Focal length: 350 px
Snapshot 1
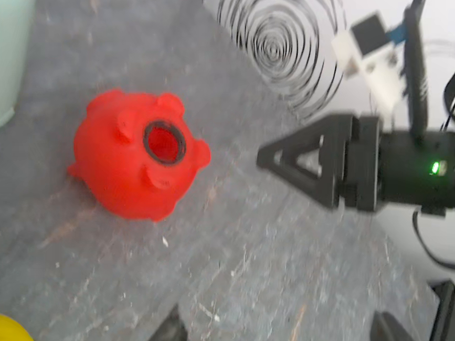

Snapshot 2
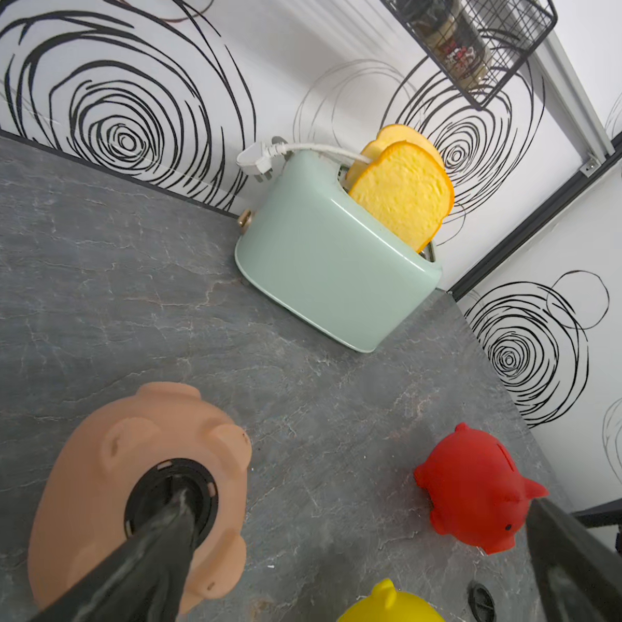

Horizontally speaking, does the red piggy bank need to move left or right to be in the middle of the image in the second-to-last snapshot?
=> right
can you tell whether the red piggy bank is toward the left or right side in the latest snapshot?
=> right
